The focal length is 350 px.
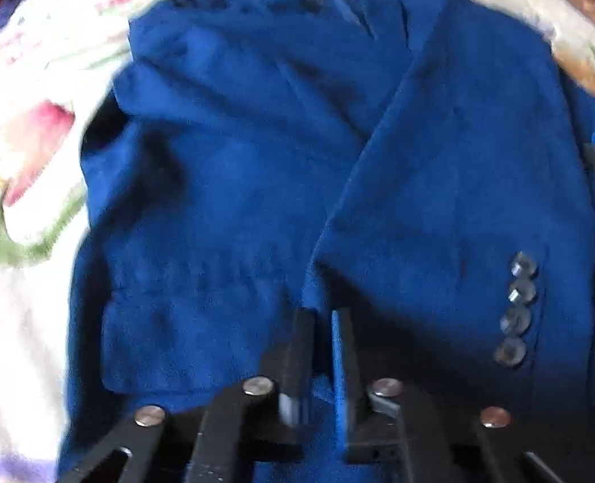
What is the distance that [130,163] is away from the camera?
0.562 feet

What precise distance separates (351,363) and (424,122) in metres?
0.157

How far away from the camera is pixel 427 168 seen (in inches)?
6.85

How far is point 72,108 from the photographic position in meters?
0.242

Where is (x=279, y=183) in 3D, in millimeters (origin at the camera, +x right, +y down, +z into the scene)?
(-9, -29, 172)

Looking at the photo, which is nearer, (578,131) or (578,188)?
(578,188)

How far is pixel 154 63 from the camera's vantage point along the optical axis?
0.211 meters

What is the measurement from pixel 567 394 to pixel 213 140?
8.66 inches

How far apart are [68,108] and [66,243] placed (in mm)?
151

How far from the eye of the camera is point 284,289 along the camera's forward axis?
0.472 ft

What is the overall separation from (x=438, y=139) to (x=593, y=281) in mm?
118

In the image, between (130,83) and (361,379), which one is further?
(130,83)

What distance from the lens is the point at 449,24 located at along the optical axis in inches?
10.89

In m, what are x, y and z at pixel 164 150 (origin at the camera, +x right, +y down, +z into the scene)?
(-0.077, -0.051, 0.187)

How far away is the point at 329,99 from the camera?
0.645 ft

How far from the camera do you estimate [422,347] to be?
0.417 feet
